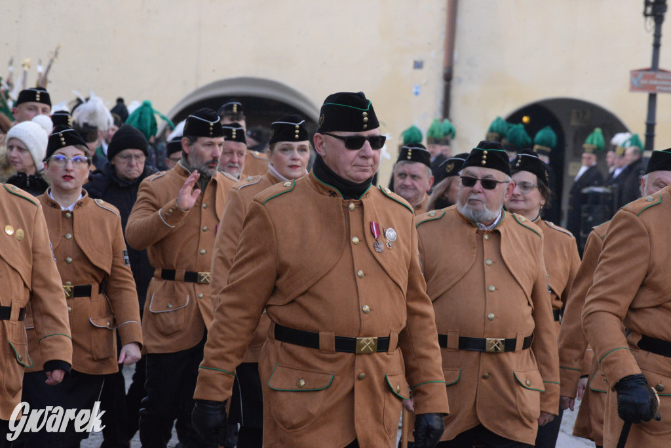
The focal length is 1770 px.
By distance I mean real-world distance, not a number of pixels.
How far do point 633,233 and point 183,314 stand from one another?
440 cm

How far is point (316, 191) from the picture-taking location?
23.6ft

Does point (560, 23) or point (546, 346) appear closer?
point (546, 346)

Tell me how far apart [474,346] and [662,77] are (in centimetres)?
1554

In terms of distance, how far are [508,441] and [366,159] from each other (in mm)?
2539

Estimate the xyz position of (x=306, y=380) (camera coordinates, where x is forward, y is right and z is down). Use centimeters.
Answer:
(686, -11, 60)

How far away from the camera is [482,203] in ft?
31.1

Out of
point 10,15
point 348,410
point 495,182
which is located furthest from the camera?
point 10,15

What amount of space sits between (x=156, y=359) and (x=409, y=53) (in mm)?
19033

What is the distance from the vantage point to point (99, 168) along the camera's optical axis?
15169 millimetres

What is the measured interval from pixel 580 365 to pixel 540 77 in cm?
2079

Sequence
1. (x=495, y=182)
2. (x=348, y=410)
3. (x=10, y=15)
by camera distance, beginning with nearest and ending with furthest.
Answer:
(x=348, y=410) < (x=495, y=182) < (x=10, y=15)

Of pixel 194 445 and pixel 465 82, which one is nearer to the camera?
pixel 194 445

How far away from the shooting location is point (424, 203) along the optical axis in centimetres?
1383

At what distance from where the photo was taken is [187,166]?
39.7ft

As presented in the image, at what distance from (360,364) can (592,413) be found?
3.10 metres

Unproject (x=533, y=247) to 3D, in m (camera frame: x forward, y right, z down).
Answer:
(9.74, 1.09, 0.13)

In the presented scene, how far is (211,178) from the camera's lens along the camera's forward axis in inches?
472

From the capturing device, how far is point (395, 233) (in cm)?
730

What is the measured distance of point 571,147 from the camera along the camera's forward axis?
3464cm

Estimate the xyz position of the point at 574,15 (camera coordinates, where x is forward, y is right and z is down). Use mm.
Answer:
(30064, 4048, -3532)

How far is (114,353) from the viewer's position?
1038 cm

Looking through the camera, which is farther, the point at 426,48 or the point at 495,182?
the point at 426,48
